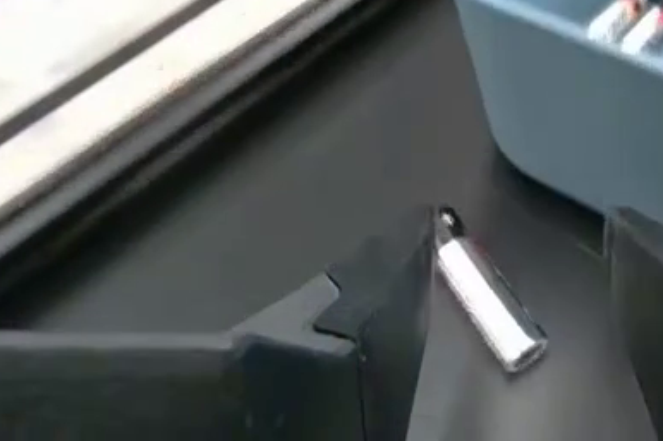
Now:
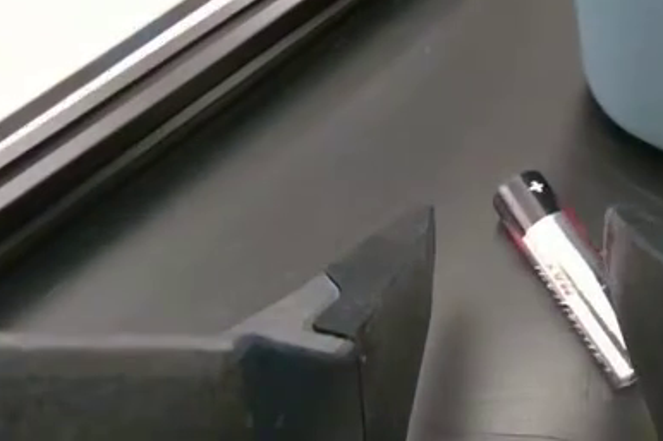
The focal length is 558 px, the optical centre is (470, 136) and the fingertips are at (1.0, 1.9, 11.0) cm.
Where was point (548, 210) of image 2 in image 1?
[456, 238]
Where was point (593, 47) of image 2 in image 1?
[498, 119]
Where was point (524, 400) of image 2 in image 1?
[435, 394]
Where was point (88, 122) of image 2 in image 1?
[85, 170]
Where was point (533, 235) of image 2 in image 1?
[443, 258]
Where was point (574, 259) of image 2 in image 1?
[476, 277]
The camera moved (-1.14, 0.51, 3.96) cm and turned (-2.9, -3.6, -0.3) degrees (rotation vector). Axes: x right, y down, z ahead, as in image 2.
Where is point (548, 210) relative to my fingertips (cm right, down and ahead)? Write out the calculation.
Same point in image 1: (456, 238)
Lens distortion: small
Corrected for the turn = (456, 238) rotated by (2.9, 3.6, 0.3) degrees = (491, 209)
Shift in x = 491 - 548 = -57 px
Pixels from centre = 491 - 470 = 21 px
Depth = (focal length * move right - pixels from centre * move ahead) / shift = (558 * (-1.14) - 21 * 3.96) / (-57) = (-636.12 - 83.16) / (-57) = -719.28 / (-57) = 12.6 cm
Right of the camera = (x - centre x) * depth / focal length = (548 - 470) * 12.6 / 558 = 1.8 cm
Down from the camera = (y - centre y) * depth / focal length = (210 - 136) * 12.6 / 558 = 1.7 cm
From the fingertips = (right, down, depth) - fingertips = (1.8, 1.7, 12.6) - (1.0, 1.9, 11.0) = (0.8, -0.2, 1.6) cm
Between the fingers? no
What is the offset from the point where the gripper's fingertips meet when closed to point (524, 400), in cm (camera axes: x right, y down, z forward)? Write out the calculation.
Same point in image 1: (435, 394)
Lens distortion: small
Corrected for the turn = (435, 394) rotated by (2.9, 3.6, 0.3) degrees = (469, 360)
Shift in x = 469 - 524 = -55 px
Pixels from centre = 469 - 470 = -1 px
Depth = (focal length * move right - pixels from centre * move ahead) / shift = (558 * (-1.14) - (-1) * 3.96) / (-55) = (-636.12 - (-3.96)) / (-55) = -632.16 / (-55) = 11.5 cm
Right of the camera = (x - centre x) * depth / focal length = (524 - 470) * 11.5 / 558 = 1.1 cm
Down from the camera = (y - centre y) * depth / focal length = (400 - 136) * 11.5 / 558 = 5.4 cm
From the fingertips = (right, down, depth) - fingertips = (1.1, 5.4, 11.5) - (1.0, 1.9, 11.0) = (0.1, 3.5, 0.5) cm
Between the fingers? no
